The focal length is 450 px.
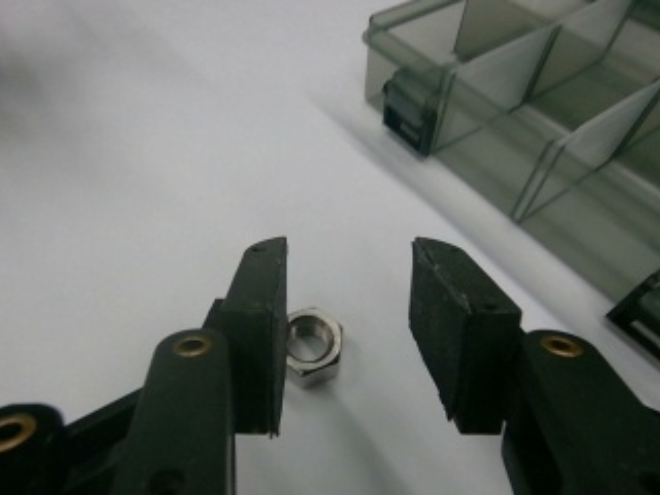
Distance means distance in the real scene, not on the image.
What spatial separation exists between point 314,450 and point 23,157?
0.180 meters

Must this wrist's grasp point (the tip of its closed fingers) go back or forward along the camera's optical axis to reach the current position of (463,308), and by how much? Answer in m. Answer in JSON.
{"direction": "back", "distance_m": 0.044}

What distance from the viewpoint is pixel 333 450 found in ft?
0.424

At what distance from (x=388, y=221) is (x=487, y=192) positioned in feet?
0.140

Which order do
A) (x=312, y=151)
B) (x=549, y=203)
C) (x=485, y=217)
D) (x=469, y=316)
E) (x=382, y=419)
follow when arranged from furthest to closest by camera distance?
1. (x=312, y=151)
2. (x=485, y=217)
3. (x=549, y=203)
4. (x=382, y=419)
5. (x=469, y=316)

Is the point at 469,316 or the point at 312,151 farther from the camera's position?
the point at 312,151

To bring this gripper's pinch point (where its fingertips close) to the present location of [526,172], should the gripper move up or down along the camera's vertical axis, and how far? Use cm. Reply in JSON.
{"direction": "up", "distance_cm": 3.3}

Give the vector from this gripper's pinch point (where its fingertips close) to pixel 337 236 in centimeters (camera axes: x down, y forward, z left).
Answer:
(-1.1, 6.2, 0.2)

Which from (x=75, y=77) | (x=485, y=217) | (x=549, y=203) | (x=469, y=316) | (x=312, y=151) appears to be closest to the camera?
(x=469, y=316)

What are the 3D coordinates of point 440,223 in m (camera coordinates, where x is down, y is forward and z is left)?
(-0.009, 0.179, -0.044)

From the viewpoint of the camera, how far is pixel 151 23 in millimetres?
265

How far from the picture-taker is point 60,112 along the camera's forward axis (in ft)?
0.706

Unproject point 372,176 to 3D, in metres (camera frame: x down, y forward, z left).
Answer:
(-0.031, 0.193, -0.018)

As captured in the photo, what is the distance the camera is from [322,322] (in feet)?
0.460

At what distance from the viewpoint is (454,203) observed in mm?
186

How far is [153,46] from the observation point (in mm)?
250

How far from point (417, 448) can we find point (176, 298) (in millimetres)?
93

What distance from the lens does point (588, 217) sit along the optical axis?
148 mm

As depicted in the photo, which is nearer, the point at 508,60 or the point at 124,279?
the point at 124,279

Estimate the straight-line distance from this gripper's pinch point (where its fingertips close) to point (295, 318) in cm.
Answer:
3.8

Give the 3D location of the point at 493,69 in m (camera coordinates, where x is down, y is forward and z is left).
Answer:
(-0.073, 0.185, -0.067)

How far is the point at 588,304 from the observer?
6.29 inches

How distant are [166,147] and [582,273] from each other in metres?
0.179

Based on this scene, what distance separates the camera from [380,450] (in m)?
0.130

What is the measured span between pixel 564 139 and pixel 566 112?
0.074 m

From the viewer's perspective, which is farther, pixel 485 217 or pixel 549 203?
pixel 485 217

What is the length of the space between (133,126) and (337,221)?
11.2 cm
